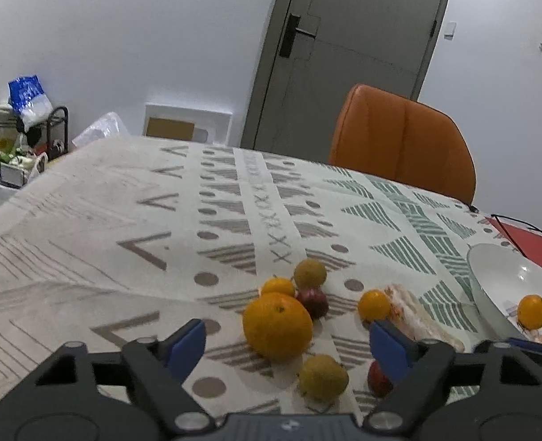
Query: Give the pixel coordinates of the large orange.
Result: (x=276, y=326)
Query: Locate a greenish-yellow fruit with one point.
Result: (x=323, y=377)
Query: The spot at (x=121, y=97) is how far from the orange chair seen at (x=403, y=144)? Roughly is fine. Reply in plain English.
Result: Taking depth into account, the orange chair seen at (x=403, y=144) and the spot at (x=121, y=97) are 1.41 m apart.
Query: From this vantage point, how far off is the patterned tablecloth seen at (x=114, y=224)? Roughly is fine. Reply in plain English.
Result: The depth of the patterned tablecloth seen at (x=114, y=224) is 0.27 m.
